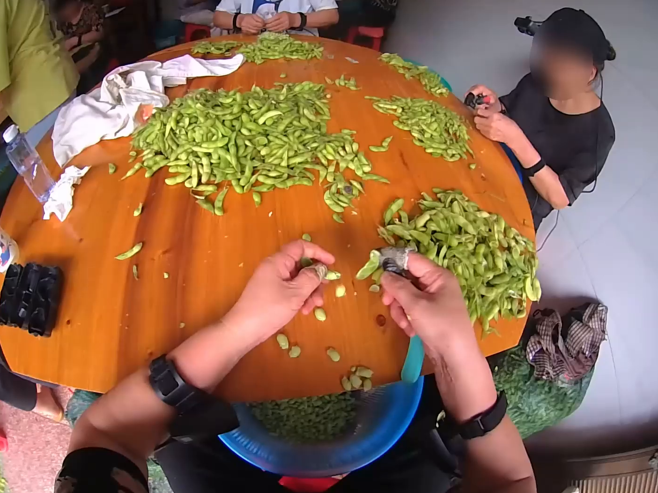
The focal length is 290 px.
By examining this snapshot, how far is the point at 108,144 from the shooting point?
459 millimetres

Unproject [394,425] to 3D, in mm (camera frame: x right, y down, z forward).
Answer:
(125, 335, 455)

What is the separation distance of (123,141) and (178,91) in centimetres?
20.4

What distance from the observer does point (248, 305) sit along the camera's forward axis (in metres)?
0.266

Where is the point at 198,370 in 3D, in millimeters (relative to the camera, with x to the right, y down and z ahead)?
(-124, 119, 236)

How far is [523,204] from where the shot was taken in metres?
0.536

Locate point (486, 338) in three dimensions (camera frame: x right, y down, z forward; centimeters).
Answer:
(22.8, 13.3, 35.8)

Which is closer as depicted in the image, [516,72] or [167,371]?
[167,371]

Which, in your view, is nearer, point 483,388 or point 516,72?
point 483,388

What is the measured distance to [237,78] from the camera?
0.635 meters

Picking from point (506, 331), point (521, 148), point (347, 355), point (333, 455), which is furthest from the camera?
point (521, 148)

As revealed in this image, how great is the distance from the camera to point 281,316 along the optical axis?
0.269 m

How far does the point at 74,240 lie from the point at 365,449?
0.622 m

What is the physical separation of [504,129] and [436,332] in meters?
0.618

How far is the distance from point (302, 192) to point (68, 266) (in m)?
0.407

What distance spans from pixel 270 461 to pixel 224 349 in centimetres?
29.5

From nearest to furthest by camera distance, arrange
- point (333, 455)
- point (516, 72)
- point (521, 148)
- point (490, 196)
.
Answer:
point (333, 455) → point (490, 196) → point (521, 148) → point (516, 72)

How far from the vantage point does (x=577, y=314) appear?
700 millimetres

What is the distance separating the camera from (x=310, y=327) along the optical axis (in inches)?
13.30

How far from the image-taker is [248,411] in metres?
0.511

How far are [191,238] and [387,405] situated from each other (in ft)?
1.583

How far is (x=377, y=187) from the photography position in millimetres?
473

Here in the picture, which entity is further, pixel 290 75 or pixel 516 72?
pixel 516 72
